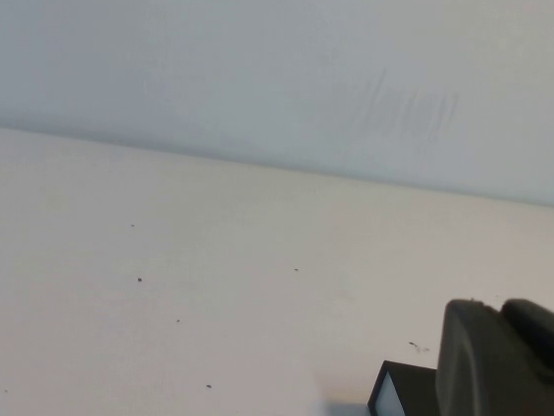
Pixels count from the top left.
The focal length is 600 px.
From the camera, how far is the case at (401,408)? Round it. 34 cm.
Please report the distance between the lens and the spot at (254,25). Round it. 67 cm.
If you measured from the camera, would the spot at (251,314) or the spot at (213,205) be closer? The spot at (251,314).
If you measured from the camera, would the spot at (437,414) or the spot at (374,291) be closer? The spot at (437,414).
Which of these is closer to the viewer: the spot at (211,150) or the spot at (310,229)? The spot at (310,229).
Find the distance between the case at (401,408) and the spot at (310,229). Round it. 31 cm.
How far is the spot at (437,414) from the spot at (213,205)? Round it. 36 cm.
